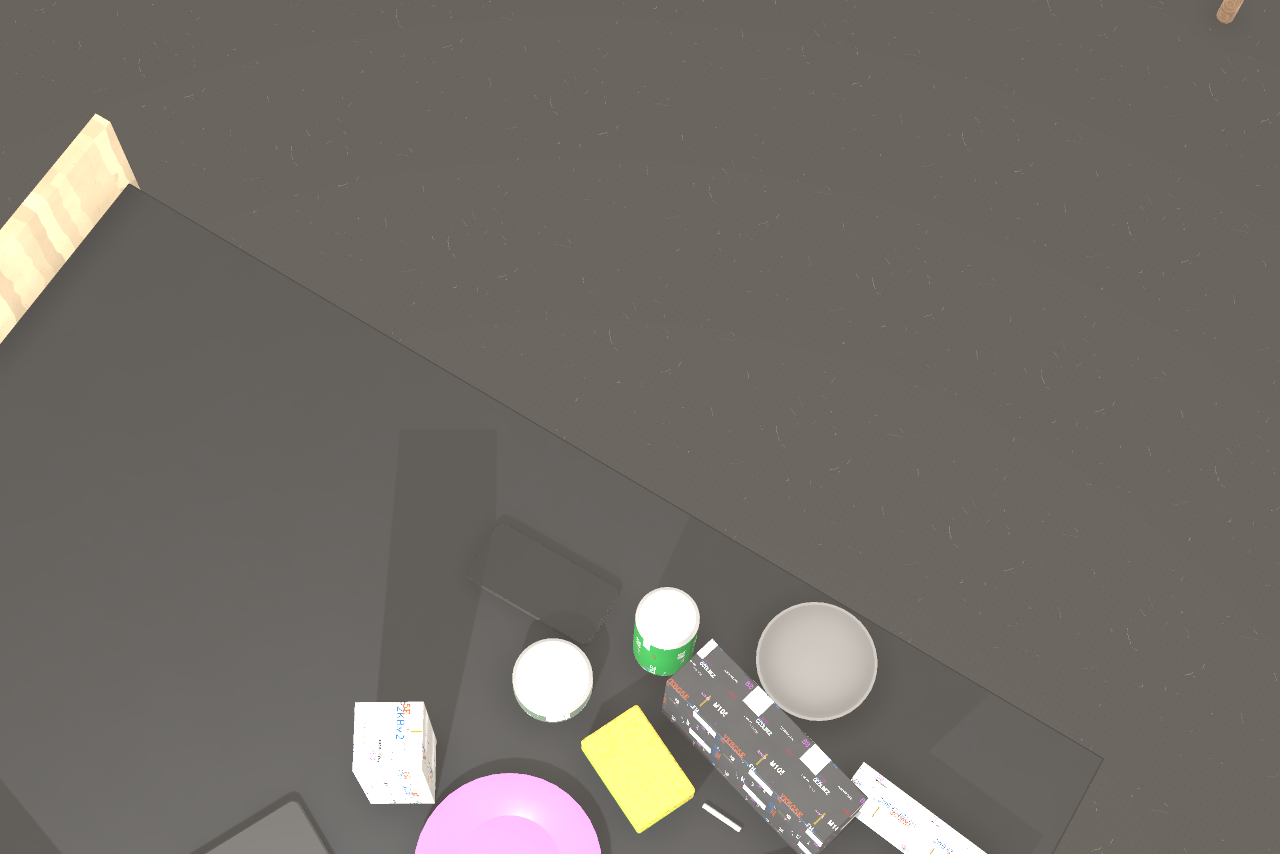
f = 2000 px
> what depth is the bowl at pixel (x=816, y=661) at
216 centimetres
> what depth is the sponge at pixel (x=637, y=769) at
208 centimetres
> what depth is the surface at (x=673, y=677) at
200 centimetres
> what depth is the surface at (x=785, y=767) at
197 centimetres
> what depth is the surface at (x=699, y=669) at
201 centimetres
